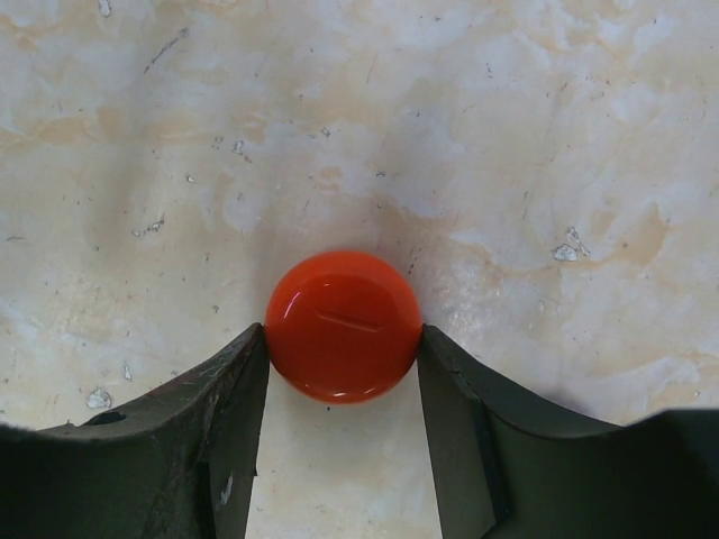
Input: Depth to the spot at (x=347, y=276), please. Tell me briefly.
Output: I'd estimate 13.3 centimetres.
Input: Depth to the spot at (x=420, y=279), please. Tell me briefly.
Output: I'd estimate 14.9 centimetres.
Input: Depth to the spot at (x=672, y=279), please. Tell me briefly.
Output: I'd estimate 15.0 centimetres.
Input: Depth to the spot at (x=394, y=316), please. Tell me briefly.
Output: I'd estimate 13.4 centimetres.
